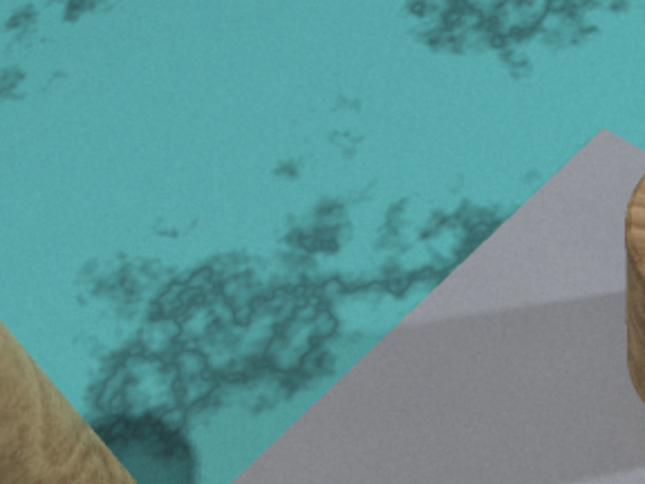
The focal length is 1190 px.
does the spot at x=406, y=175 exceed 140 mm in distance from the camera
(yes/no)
yes
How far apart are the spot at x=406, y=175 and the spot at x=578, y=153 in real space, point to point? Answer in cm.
It's about 4.3 cm.
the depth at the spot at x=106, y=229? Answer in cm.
The depth is 31.4 cm.
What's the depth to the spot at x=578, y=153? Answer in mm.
The spot at x=578, y=153 sits about 293 mm away.
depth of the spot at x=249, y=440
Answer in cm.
The depth is 26.6 cm.
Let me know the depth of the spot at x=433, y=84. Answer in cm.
31.9 cm.
